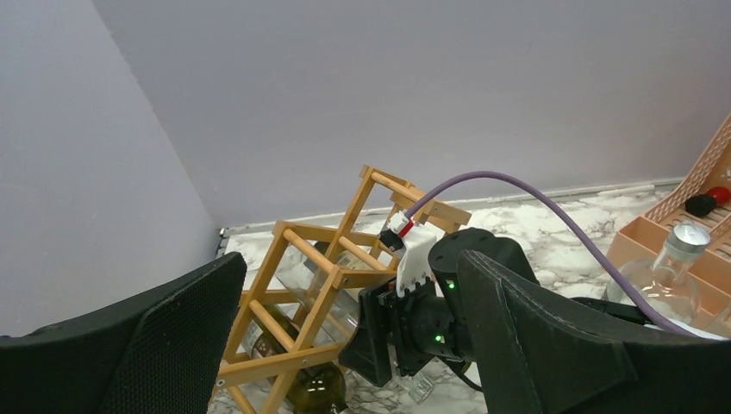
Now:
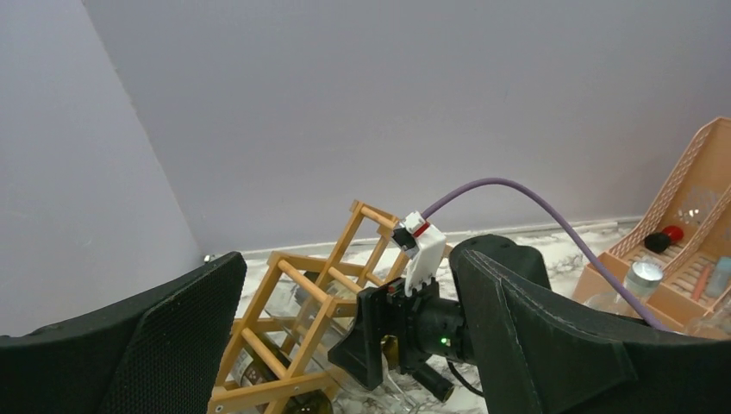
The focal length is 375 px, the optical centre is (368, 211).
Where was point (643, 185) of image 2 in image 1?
[685, 142]
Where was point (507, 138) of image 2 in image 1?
[531, 95]
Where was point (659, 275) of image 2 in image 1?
[705, 239]
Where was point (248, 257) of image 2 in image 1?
[261, 231]
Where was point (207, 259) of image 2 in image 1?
[221, 233]
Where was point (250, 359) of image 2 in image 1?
[260, 331]
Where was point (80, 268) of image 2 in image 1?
[86, 242]
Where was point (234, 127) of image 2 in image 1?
[238, 93]
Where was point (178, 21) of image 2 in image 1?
out of view
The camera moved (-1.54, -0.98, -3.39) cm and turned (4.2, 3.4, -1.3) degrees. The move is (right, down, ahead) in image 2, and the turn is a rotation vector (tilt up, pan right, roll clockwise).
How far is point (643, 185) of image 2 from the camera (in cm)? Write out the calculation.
Same point in image 1: (685, 142)
Lens distortion: small
Without the rotation = (685, 142) rotated by (-4.2, -3.4, 1.3) degrees = (647, 179)
Parallax in y = 179 − 185 = -6 px, too small to triangulate
Depth ≈ 83.8 cm
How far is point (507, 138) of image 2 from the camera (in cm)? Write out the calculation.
Same point in image 1: (531, 95)
Lens distortion: small
Without the rotation = (531, 95) rotated by (-4.2, -3.4, 1.3) degrees = (505, 130)
Parallax in y = 130 − 138 = -8 px, too small to triangulate
Depth ≈ 74.1 cm
